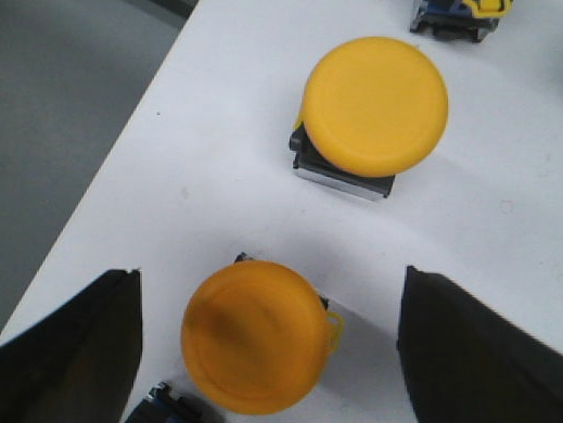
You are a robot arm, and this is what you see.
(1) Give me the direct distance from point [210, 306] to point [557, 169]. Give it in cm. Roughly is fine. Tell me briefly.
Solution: Around 15cm, point to point.
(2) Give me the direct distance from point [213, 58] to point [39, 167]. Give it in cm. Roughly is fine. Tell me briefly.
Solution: Around 86cm, point to point.
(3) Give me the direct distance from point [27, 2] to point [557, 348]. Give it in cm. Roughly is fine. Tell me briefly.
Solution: Around 110cm, point to point.
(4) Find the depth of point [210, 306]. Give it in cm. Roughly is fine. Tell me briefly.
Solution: Approximately 14cm.
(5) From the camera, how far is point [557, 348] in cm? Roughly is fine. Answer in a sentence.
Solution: The camera is 20cm from point [557, 348].
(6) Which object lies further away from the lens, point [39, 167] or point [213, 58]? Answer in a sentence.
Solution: I'd go with point [39, 167].
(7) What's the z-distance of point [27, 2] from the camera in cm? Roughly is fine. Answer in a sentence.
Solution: That's 101cm.
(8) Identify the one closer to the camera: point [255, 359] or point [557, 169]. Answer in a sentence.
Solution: Point [255, 359] is the nearer one.
